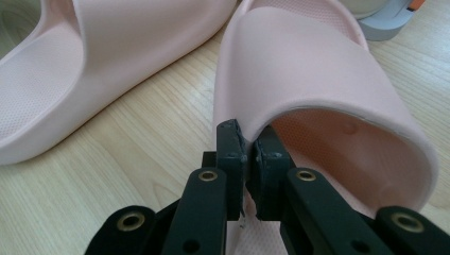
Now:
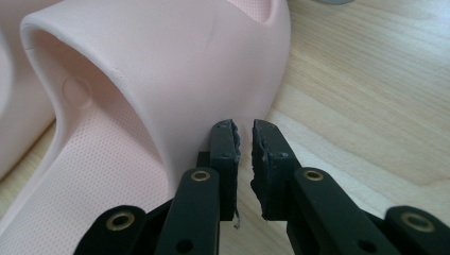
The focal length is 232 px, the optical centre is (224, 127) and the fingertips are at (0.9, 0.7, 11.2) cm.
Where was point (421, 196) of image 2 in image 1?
[434, 213]
